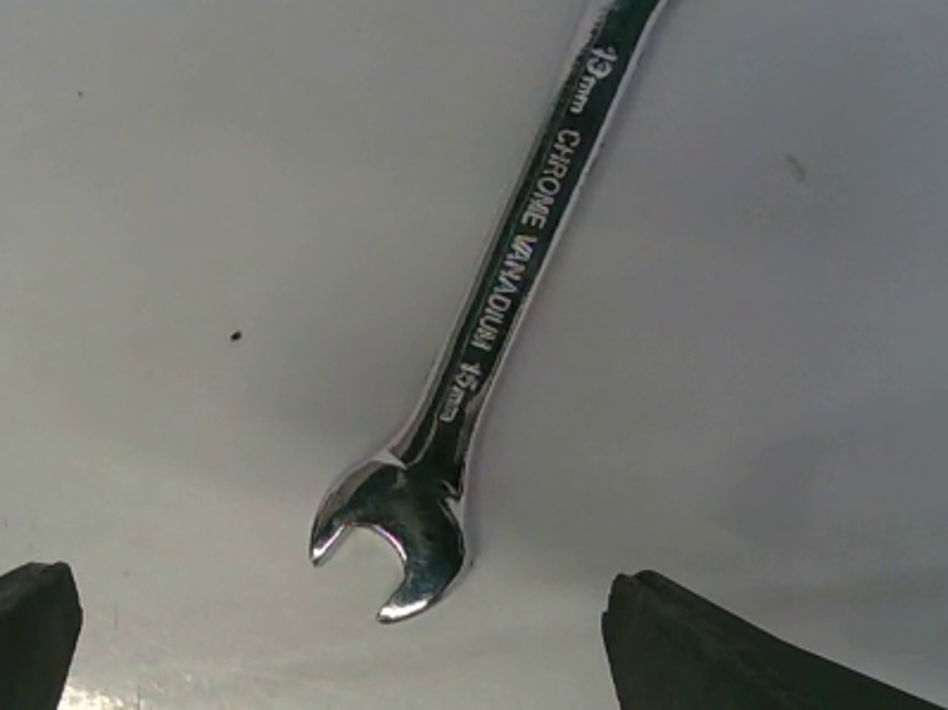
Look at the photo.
Is the gripper to the left of the wrench in the image? True or false?
Answer:
True
Robot self-check: advance 2 inches in gripper direction; still short of the wrench? True or false?
Answer:
False
